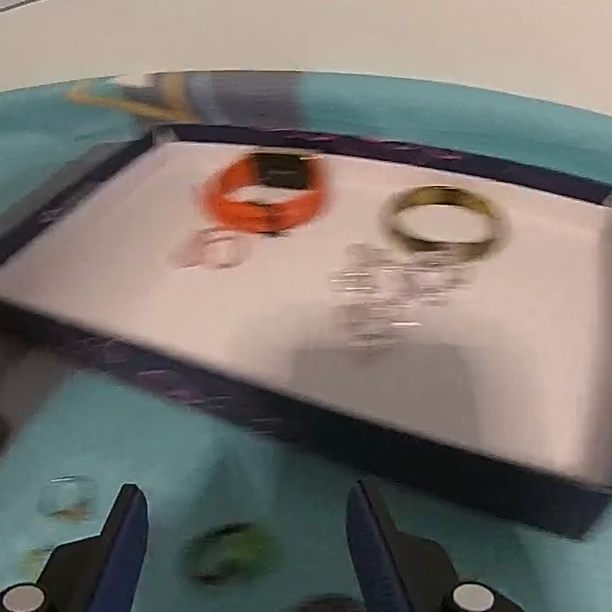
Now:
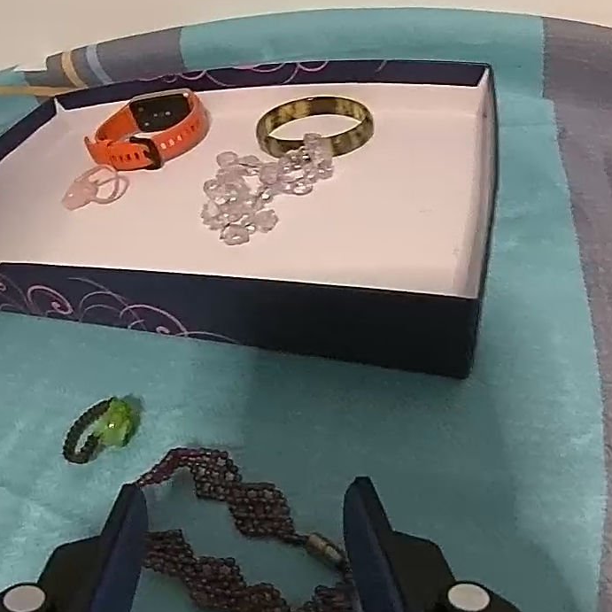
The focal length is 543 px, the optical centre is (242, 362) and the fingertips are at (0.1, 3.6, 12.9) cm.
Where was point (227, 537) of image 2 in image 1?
out of view
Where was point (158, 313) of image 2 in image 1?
[290, 430]
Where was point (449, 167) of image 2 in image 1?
[574, 298]
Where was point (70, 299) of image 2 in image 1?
[192, 393]
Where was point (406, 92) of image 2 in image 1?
[534, 199]
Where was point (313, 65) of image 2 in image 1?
[443, 153]
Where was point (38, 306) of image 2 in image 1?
[150, 386]
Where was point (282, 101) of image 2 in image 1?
[411, 184]
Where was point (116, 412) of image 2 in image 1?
[253, 544]
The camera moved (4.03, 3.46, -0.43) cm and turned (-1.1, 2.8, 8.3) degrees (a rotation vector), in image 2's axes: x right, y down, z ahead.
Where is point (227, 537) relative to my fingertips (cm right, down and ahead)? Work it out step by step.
Match in image 1: out of view, so can't triangulate
Depth by eye ≈ 13.7 cm
Right of the camera ≈ -0.4 cm
Down from the camera ≈ 4.6 cm
Offset = (right, down, depth) − fingertips = (-0.4, 4.6, 13.7) − (0.1, 3.6, 12.9) = (-0.5, 1.0, 0.8) cm
Would the fingertips close on that exact spot? maybe
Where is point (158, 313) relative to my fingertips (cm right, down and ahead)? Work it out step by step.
Match in image 1: (290, 430)
Lens distortion: small
Corrected for the turn = (290, 430) rotated by (1.1, -2.8, -8.3) degrees = (272, 414)
Disparity in x = 272 − 158 = 114 px
Pixels from centre = 272 − 242 = 30 px
Depth = (focal length × move right − pixels from centre × move ahead) ÷ disparity = (543 × 4.03 − 30 × (-0.43)) ÷ 114 = (2188.29 − (-12.9)) ÷ 114 = 2201.19 ÷ 114 = 19.3 cm
Right of the camera = (x − centre x) × depth ÷ focal length = (158 − 242) × 19.3 ÷ 543 = -3.0 cm
Down from the camera = (y − centre y) × depth ÷ focal length = (313 − 362) × 19.3 ÷ 543 = -1.7 cm
Offset = (right, down, depth) − fingertips = (-3.0, -1.7, 19.3) − (0.1, 3.6, 12.9) = (-3.1, -5.3, 6.4) cm
Would the fingertips close on that exact spot? no
